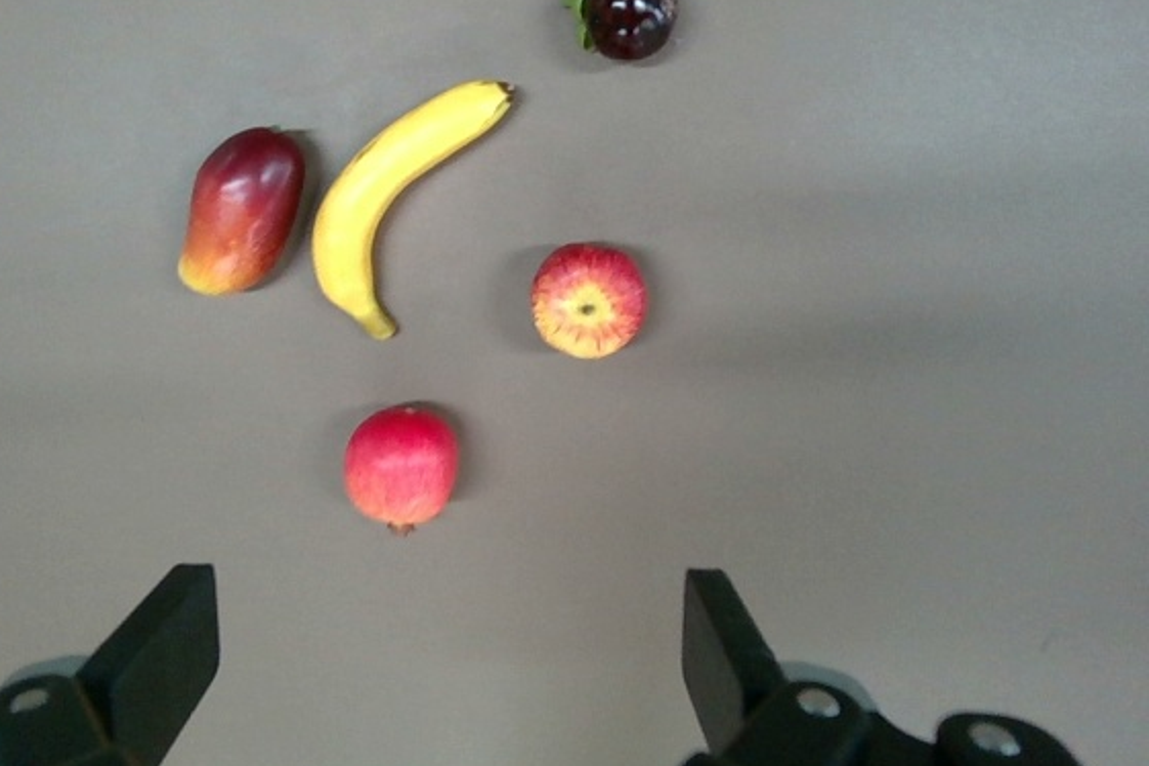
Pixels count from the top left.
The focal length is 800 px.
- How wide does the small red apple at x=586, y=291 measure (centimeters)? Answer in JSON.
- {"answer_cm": 7.1}
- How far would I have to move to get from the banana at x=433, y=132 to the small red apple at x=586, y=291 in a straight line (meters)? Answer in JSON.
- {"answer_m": 0.140}
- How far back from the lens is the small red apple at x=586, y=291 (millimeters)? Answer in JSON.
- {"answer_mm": 488}
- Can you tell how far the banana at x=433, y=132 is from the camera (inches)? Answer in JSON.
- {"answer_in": 19.8}
